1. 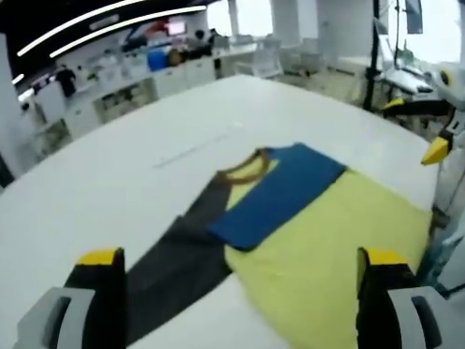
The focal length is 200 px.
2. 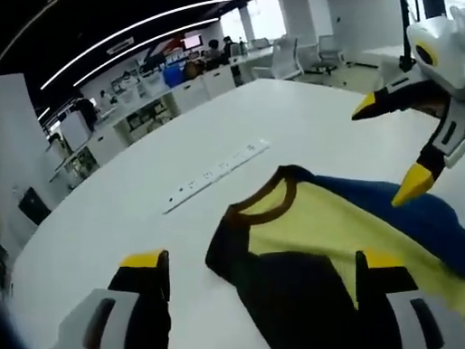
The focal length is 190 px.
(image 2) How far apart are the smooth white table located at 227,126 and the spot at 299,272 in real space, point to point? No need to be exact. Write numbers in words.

twenty inches

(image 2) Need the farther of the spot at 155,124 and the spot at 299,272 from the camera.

the spot at 155,124

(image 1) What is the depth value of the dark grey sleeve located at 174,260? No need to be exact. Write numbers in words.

twelve inches

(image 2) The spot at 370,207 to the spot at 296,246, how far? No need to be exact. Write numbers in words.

five inches

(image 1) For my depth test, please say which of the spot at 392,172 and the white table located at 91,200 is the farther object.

the white table located at 91,200

